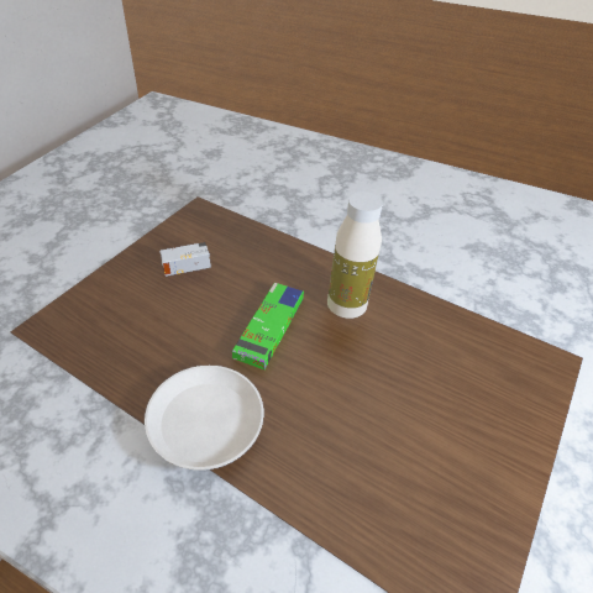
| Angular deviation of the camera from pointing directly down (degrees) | 45° |
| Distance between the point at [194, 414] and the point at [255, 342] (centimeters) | 9 cm |
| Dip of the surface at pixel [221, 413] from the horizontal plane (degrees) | 0° |
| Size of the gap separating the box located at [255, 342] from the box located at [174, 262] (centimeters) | 8 cm |
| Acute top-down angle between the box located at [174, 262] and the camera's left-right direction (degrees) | 20° |
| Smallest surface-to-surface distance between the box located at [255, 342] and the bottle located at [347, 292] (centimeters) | 3 cm |
